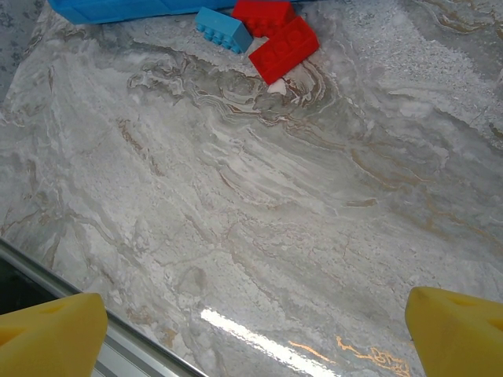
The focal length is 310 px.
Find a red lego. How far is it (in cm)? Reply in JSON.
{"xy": [295, 41], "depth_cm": 29.9}
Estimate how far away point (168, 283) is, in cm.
32.4
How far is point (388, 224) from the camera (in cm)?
25.0
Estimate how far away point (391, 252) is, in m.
0.245
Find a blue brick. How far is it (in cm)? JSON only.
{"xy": [222, 29], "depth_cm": 32.7}
